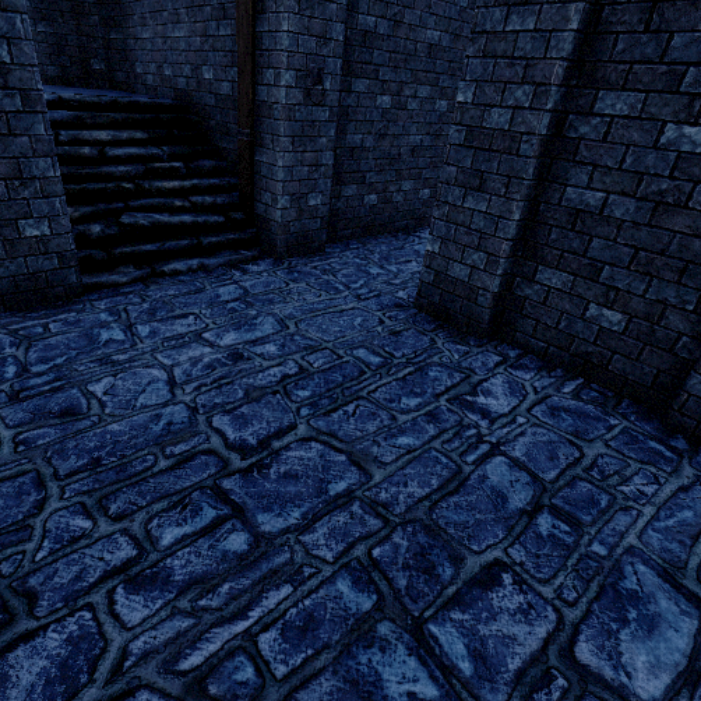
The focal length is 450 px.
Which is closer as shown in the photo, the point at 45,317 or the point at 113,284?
the point at 45,317

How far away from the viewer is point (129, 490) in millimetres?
2714

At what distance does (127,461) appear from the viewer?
292cm

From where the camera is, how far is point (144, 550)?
238 centimetres

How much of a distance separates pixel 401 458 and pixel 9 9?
4883 mm

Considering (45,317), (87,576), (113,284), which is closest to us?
(87,576)

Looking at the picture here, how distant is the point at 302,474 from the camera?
9.97ft

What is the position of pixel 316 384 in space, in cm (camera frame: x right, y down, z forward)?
(-33, 31, 399)

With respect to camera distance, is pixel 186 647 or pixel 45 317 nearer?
pixel 186 647

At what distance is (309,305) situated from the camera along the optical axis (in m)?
5.44

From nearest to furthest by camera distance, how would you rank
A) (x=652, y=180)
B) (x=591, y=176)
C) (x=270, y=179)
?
(x=652, y=180)
(x=591, y=176)
(x=270, y=179)

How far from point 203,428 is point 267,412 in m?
0.52

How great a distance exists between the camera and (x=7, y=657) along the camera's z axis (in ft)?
6.08

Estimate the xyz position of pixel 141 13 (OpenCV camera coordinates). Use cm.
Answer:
(-386, -618, 802)

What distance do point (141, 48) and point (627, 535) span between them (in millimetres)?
10554

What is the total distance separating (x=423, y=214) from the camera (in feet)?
30.1

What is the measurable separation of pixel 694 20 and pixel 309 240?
4752 millimetres

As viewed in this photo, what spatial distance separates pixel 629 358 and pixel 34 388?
518 centimetres

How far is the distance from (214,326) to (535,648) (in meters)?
3.83

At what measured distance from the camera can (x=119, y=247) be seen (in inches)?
215

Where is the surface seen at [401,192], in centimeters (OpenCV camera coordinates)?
(90, -292, 843)

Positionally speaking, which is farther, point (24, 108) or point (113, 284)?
point (113, 284)

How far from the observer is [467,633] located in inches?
89.2
